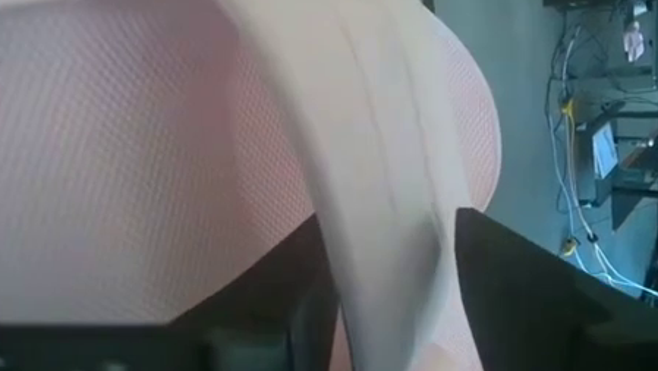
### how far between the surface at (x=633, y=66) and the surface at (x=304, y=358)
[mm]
About 3277 mm apart.

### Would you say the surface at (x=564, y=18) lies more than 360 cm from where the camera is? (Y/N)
N

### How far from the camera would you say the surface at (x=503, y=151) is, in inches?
I'd say 89.8 in.

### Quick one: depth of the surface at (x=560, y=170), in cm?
276.1 cm, roughly.

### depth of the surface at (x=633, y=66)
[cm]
270.4 cm, roughly.

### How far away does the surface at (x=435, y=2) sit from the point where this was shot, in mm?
The surface at (x=435, y=2) sits about 1820 mm away.

